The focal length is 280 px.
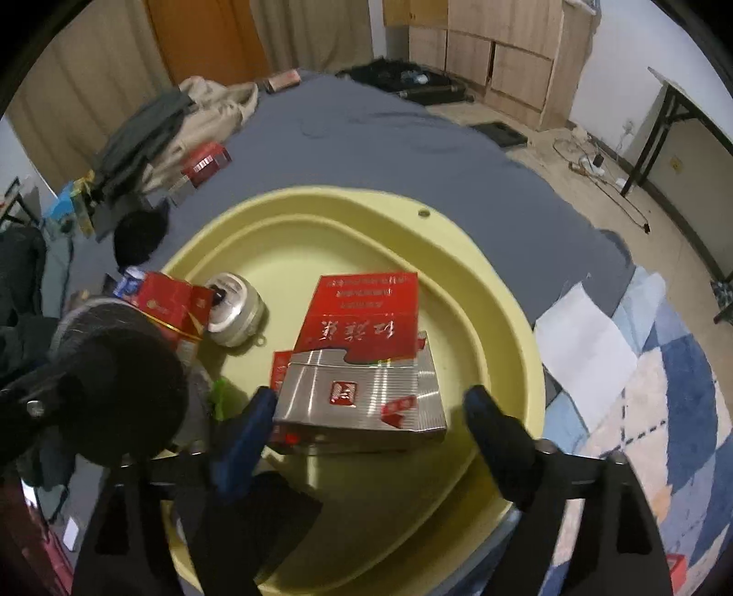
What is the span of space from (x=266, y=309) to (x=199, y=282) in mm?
59

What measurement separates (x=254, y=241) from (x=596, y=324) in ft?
0.731

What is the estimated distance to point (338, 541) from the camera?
106 mm

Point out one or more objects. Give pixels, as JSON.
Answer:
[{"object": "blue checked rug", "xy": [664, 367]}]

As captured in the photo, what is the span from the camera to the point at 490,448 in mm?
78

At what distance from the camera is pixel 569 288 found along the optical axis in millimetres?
145

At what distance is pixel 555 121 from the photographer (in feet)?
3.467

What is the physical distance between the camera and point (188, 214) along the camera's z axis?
8.59 inches

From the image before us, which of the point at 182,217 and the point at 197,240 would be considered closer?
the point at 197,240

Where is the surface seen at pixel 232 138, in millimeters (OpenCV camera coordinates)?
(-173, -219, 270)

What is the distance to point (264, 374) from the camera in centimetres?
15.0

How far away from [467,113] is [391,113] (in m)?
1.348

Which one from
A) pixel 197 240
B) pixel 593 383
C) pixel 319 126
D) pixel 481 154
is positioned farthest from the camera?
pixel 319 126

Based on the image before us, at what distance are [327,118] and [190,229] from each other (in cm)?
18.6

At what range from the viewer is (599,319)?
0.434 ft

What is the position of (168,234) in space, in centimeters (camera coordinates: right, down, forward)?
(-19.4, -7.6, 21.2)

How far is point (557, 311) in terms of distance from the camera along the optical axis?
13.8cm

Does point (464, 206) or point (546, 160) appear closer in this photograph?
point (464, 206)
